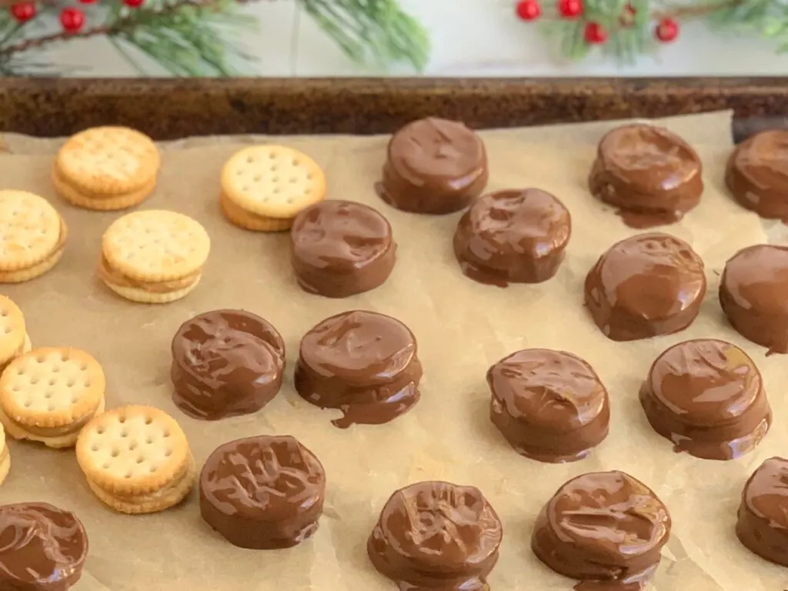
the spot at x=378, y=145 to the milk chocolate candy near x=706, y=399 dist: 213mm.
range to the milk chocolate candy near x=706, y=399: 639mm.
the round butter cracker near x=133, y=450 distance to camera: 606mm.
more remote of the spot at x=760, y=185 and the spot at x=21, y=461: The spot at x=760, y=185.
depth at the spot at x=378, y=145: 755mm.
